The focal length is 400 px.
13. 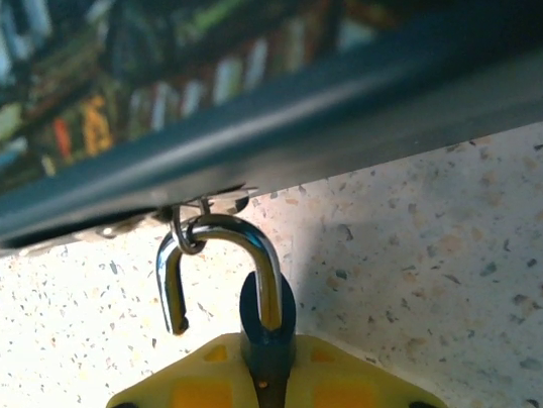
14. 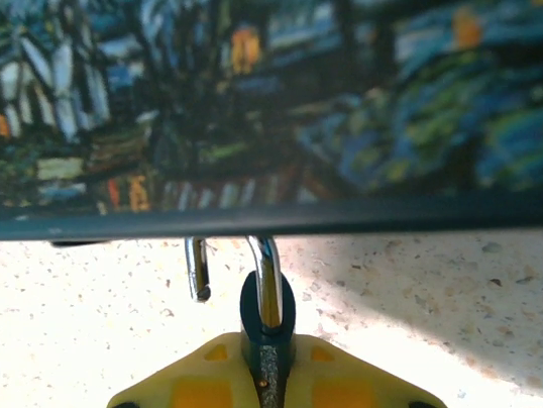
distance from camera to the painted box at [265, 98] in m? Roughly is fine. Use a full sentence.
By my estimate, the painted box at [265, 98] is 0.04 m from the camera.
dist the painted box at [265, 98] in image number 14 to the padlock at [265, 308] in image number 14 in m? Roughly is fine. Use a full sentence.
The real-world distance between the painted box at [265, 98] in image number 14 and the padlock at [265, 308] in image number 14 is approximately 0.04 m.
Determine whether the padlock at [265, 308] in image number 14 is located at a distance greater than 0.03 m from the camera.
yes
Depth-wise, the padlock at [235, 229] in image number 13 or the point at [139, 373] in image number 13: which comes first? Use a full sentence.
Of the padlock at [235, 229] in image number 13 and the point at [139, 373] in image number 13, the one in front from the camera's view is the padlock at [235, 229] in image number 13.
